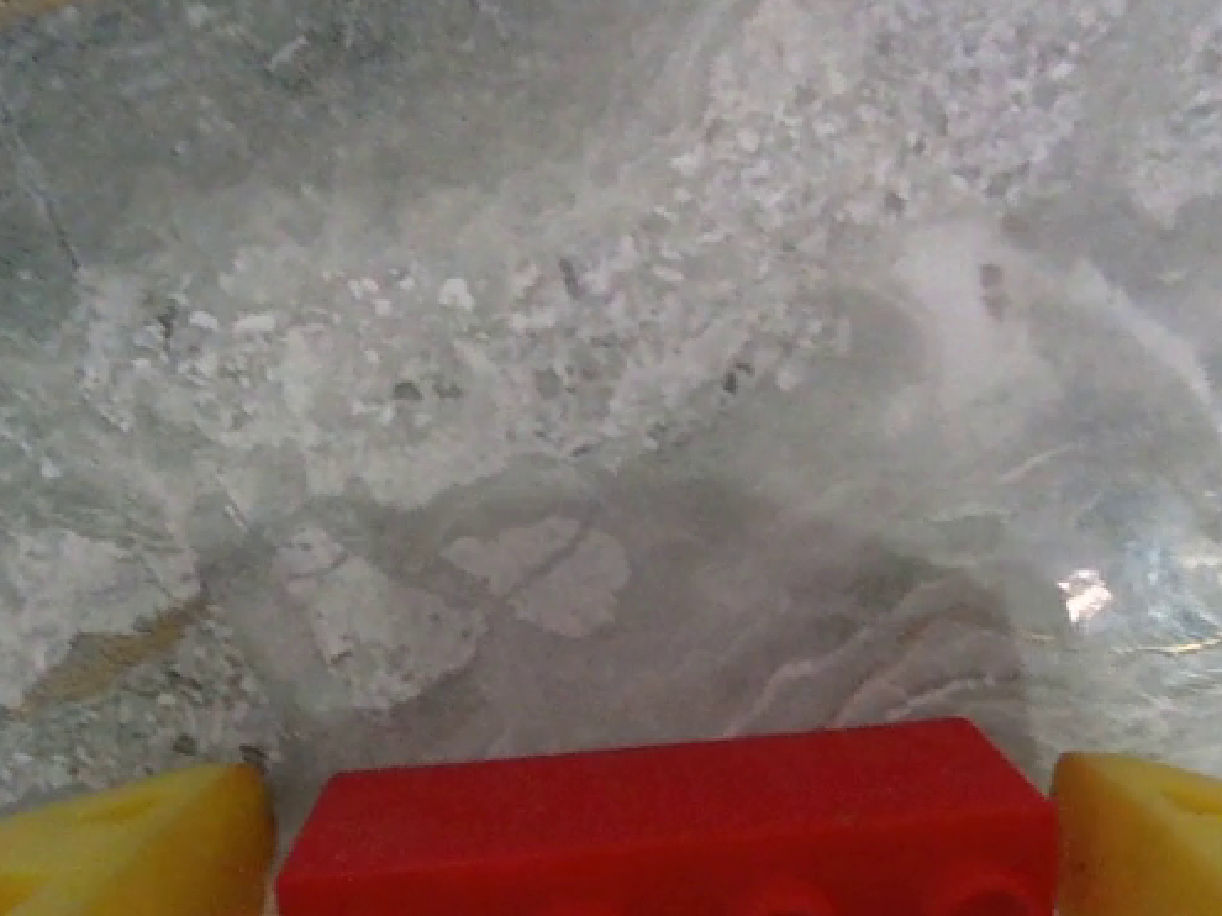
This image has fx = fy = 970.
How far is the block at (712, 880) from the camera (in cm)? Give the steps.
Actual size: about 6.3 cm
Opposite edges: (277, 880), (1055, 880)
Apparent size = 1055 - 277 = 778 px
Depth = focal length * actual size / apparent size = 970 * 6.3 / 778 = 7.9 cm
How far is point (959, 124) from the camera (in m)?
0.091
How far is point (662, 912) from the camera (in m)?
0.078
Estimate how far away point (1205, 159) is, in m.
0.092
